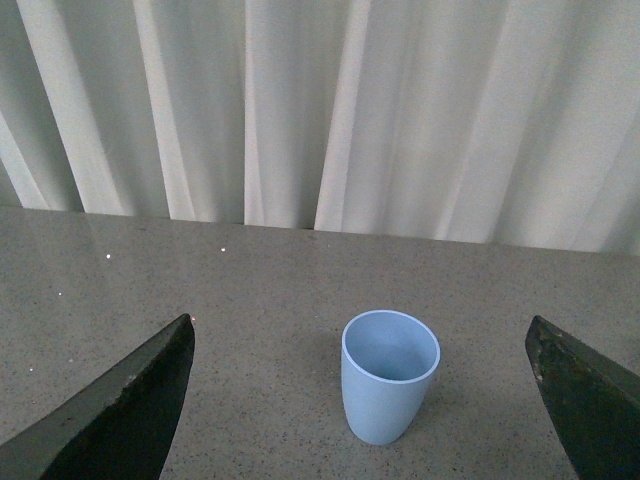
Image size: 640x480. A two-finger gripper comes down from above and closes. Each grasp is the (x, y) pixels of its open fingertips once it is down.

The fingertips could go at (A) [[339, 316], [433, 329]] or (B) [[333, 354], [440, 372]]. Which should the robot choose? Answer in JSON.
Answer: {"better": "B", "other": "slips"}

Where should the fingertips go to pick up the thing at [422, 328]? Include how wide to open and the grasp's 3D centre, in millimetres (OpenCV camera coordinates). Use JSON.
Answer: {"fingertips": [[334, 353], [441, 379]], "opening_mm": 90, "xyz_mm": [56, 100, 332]}

